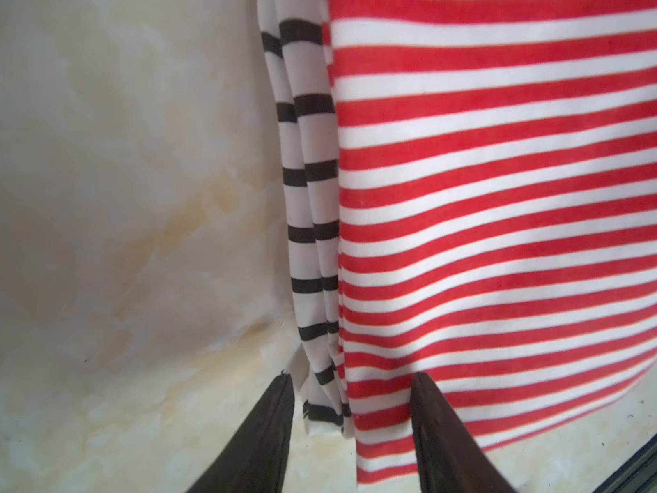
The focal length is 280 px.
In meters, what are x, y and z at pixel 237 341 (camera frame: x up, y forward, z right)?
(-0.037, 0.118, -0.037)

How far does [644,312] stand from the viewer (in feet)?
0.315

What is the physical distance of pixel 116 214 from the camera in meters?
0.097

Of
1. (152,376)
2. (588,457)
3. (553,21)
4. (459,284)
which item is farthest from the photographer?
(588,457)

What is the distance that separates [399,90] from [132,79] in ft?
0.271

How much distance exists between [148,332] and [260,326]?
4.0 cm

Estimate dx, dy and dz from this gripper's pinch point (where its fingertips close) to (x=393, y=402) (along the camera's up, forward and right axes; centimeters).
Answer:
(-0.3, 0.2, 1.7)

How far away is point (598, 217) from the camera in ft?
0.277

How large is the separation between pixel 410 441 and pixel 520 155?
0.100 metres

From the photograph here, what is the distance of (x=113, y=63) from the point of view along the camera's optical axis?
0.086 meters

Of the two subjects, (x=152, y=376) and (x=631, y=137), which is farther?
(x=152, y=376)

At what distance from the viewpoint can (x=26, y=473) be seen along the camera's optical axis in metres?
0.112

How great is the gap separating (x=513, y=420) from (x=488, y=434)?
1.1cm

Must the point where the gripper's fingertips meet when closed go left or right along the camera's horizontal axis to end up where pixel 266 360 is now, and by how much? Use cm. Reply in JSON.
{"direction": "left", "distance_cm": 3.2}

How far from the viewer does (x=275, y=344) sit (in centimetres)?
12.2

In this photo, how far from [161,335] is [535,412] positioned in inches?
5.79

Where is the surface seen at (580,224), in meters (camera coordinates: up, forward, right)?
(0.007, 0.085, 0.084)

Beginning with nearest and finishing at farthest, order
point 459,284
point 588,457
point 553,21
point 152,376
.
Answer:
point 553,21, point 459,284, point 152,376, point 588,457

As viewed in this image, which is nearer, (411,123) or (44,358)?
(411,123)

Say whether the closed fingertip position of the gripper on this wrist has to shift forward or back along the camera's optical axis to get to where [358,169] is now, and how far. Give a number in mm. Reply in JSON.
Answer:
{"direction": "back", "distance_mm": 26}

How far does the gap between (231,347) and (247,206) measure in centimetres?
5.5

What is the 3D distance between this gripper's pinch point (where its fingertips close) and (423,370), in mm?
29

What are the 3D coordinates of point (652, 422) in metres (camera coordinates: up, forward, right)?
(-0.142, 0.222, 0.280)

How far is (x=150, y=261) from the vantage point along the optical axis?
10.3 cm

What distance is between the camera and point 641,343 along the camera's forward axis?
10.0 centimetres

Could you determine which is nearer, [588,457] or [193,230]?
[193,230]

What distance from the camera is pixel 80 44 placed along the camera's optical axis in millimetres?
84
